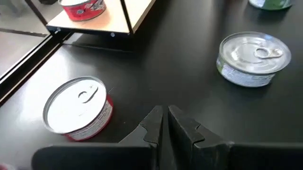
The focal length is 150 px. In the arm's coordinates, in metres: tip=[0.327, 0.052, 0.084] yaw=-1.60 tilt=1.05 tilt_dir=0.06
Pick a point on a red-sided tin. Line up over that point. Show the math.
Red-sided tin: at (77, 108)
Going straight down, the gripper lands at: (172, 151)
Gap right in the picture: about -0.112 m
Gap up in the picture: about 0.045 m
Picture right, in the arm's axes = (cos(yaw), sin(yaw)) = (cos(-1.60), sin(-1.60)) = (-0.029, -1.000)
Picture up, in the arm's axes = (-sin(yaw), cos(yaw)) = (1.000, -0.029)
Move = gap right * picture right + gap up * picture up = -0.112 * (-0.029, -1.000) + 0.045 * (1.000, -0.029) = (0.048, 0.111) m
Target = tip + move = (0.327, 0.052) + (0.048, 0.111) = (0.375, 0.163) m
Length of the move = sqrt(0.048^2 + 0.111^2) = 0.121 m
Lined up before moving (within 0.02 m)? 0.121 >= 0.02, so no
